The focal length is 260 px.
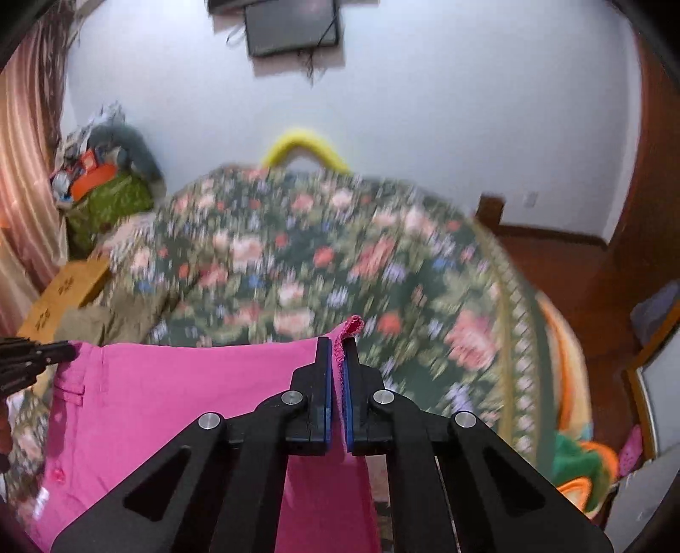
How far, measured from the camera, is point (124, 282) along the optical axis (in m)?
0.42

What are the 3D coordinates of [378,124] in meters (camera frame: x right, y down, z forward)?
(0.211, -0.718, 1.038)

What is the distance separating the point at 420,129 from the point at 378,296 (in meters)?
1.11

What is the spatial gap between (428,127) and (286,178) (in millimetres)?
864

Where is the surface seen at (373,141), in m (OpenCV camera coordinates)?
(0.192, -0.657, 1.096)

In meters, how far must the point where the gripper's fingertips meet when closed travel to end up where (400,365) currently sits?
0.11

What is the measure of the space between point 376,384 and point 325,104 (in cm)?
124.3

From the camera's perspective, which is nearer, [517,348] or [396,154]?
[517,348]

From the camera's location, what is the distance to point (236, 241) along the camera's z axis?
40.8 cm

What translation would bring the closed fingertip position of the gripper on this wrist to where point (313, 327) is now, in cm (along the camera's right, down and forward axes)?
(-1.9, 0.8, 12.1)

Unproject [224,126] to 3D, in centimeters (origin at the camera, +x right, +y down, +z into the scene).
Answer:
(-55.5, -79.9, 109.4)

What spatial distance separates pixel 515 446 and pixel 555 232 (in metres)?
1.73

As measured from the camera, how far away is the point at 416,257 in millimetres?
289

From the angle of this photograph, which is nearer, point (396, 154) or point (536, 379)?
point (536, 379)

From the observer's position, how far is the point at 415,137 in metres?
1.05

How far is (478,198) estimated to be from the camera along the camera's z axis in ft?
3.92

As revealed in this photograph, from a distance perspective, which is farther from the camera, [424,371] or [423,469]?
[424,371]

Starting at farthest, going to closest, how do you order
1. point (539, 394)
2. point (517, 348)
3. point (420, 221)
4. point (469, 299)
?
1. point (420, 221)
2. point (469, 299)
3. point (517, 348)
4. point (539, 394)

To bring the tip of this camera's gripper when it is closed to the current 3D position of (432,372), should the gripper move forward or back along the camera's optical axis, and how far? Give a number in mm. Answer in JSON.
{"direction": "forward", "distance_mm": 79}

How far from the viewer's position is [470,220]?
1.232 feet

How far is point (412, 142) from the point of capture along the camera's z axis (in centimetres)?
106.9

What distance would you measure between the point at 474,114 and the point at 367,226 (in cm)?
106.5

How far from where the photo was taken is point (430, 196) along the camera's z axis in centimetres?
39.5

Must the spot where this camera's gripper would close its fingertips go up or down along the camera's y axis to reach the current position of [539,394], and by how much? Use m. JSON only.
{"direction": "down", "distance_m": 0.065}

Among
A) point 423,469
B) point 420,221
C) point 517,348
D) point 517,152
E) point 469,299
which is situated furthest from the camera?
point 517,152

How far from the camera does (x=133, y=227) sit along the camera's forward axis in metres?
0.75

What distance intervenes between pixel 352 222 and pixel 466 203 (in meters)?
1.12
